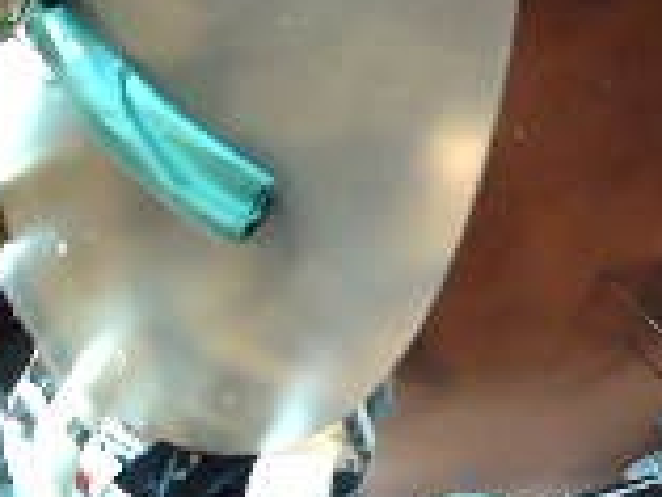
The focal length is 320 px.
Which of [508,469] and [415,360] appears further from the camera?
[508,469]

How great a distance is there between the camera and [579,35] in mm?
533

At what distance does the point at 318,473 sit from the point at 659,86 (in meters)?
1.192

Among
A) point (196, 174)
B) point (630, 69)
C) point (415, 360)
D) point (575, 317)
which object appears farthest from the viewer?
point (415, 360)

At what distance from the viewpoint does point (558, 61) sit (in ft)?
1.936

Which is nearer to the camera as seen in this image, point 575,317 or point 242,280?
point 242,280

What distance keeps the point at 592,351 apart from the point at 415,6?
149.9 cm

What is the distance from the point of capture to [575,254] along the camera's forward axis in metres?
0.832

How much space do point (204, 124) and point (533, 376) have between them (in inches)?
59.50

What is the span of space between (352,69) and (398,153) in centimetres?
4.0

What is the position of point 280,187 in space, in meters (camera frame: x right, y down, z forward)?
(-0.025, -0.028, 0.158)

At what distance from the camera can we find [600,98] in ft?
1.915

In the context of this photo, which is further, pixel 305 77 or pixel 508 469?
pixel 508 469

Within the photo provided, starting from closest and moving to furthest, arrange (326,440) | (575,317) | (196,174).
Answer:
(196,174), (326,440), (575,317)

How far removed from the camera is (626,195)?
0.674 m

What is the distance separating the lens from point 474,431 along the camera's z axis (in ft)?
4.841

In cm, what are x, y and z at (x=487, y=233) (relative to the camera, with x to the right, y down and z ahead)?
(47.6, -4.2, 90.3)

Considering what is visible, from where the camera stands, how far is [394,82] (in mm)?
118

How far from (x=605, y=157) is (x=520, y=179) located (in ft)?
0.914

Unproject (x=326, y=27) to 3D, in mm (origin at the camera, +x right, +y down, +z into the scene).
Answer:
(-9, -88, 116)

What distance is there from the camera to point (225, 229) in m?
0.152

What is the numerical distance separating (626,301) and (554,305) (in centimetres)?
30.5

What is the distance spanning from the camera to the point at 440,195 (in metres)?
0.134
